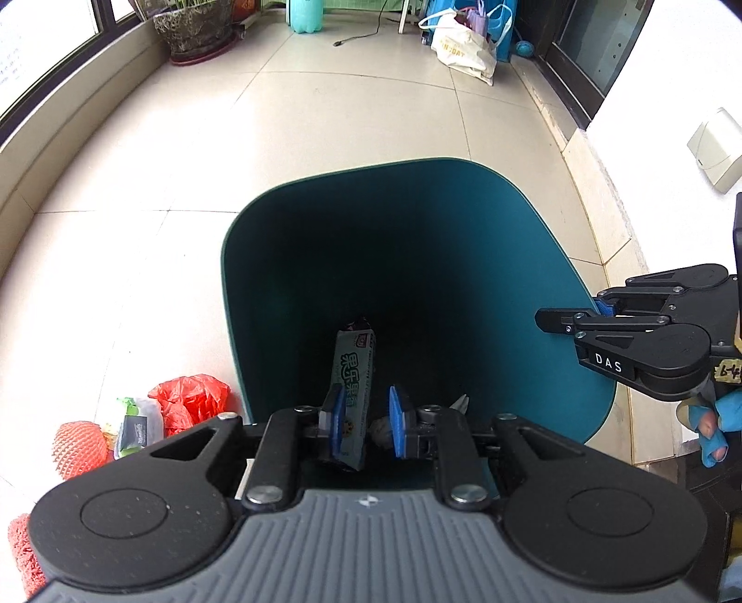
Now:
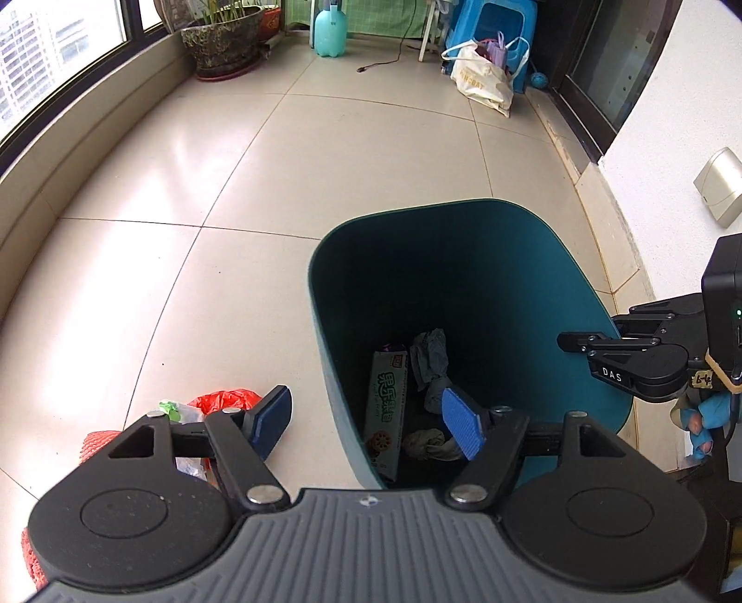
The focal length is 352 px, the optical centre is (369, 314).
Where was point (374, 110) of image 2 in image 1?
[350, 82]
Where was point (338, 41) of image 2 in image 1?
[315, 17]
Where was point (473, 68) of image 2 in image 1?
[452, 37]
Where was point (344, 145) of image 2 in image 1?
[316, 118]
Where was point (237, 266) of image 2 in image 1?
[203, 248]
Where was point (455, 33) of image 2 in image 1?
[435, 3]
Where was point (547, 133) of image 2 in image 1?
[533, 101]
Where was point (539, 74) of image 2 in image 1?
[524, 42]
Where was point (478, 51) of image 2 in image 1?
[457, 19]
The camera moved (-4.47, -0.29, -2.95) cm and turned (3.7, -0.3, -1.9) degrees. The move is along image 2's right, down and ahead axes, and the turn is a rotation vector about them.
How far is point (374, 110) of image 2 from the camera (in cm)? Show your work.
Match in image 1: (350, 82)
Lens distortion: too large to triangulate
Estimated depth ≈ 90.3 cm
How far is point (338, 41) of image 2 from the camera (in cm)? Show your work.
Match in image 1: (315, 17)
Lens distortion: too large to triangulate
Estimated depth ≈ 107.9 cm
